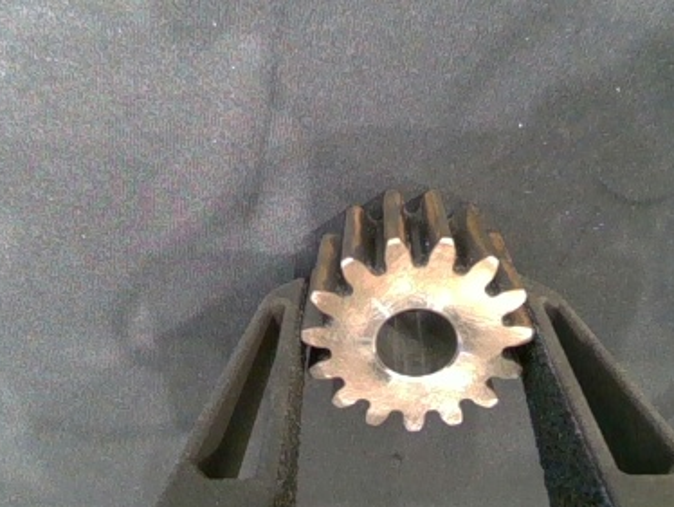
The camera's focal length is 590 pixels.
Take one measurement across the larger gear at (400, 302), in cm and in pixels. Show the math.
Physical size: about 4.2 cm
Endpoints: (346, 213), (460, 402)
Size in pixels = sqrt((460 - 346)^2 + (402 - 213)^2) = 221 px
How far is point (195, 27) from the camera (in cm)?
10.4
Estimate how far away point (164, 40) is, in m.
0.105
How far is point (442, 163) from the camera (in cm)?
11.5
